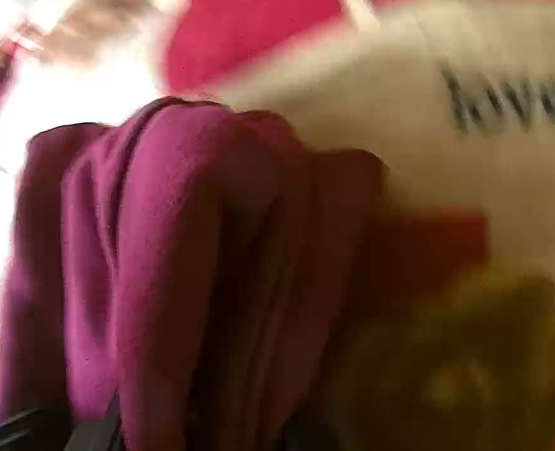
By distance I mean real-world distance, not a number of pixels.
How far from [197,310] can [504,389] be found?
0.109 metres

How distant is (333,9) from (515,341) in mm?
157

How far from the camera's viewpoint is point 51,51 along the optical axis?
34.8 cm

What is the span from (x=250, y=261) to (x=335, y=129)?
0.086 metres

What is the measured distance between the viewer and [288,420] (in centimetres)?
9.5

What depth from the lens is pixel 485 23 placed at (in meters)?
0.130

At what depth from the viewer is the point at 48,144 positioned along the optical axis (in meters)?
0.159

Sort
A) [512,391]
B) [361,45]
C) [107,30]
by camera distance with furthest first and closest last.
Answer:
1. [107,30]
2. [361,45]
3. [512,391]

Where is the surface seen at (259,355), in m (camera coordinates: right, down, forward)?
(-0.004, 0.032, 0.094)

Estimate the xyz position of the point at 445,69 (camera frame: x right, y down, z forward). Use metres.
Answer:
(0.070, -0.064, 0.140)

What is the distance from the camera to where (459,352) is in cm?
12.4

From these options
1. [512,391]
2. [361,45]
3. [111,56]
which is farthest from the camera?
[111,56]

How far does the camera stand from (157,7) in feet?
0.919

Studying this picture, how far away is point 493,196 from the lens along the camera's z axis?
12.7 cm

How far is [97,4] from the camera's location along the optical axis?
32.0 cm

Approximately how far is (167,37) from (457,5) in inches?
7.29

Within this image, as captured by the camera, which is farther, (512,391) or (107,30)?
(107,30)

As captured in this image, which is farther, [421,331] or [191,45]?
[191,45]

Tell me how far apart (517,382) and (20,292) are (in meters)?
0.198

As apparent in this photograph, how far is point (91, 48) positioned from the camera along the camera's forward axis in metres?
0.300

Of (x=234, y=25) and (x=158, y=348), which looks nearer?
(x=158, y=348)

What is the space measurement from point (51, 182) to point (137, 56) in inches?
5.47

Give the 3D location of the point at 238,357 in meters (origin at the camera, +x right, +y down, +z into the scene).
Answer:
(-0.009, 0.033, 0.093)
